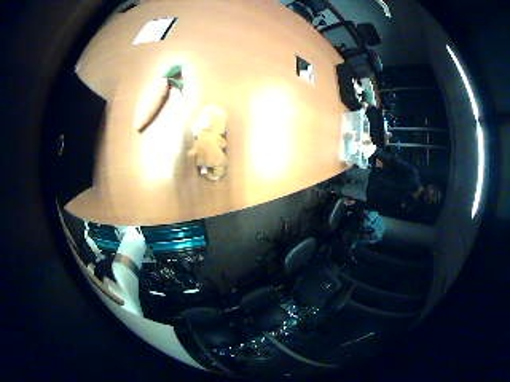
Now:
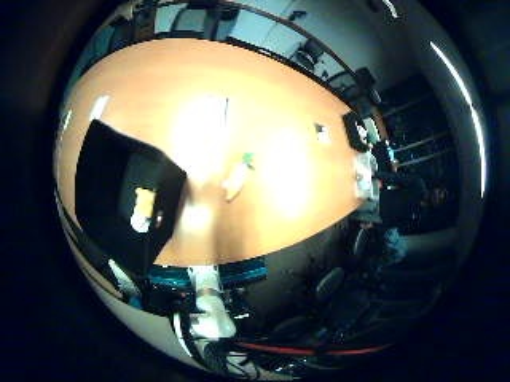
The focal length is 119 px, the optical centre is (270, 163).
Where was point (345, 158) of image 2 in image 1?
[332, 111]
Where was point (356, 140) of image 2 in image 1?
[349, 95]
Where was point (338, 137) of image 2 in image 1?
[327, 84]
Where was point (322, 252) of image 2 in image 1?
[297, 217]
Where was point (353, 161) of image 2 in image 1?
[341, 118]
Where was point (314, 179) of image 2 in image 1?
[285, 120]
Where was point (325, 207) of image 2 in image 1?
[298, 163]
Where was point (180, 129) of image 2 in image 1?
out of view
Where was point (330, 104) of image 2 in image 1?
[321, 47]
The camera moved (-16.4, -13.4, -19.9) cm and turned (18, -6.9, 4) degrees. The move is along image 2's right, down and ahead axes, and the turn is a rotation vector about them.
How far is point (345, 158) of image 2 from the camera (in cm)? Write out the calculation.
Same point in image 1: (332, 111)
Lens distortion: too large to triangulate
Depth by eye ≈ 100.6 cm
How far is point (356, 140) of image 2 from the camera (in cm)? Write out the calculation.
Same point in image 1: (349, 95)
Lens distortion: too large to triangulate
Depth by eye ≈ 103.9 cm
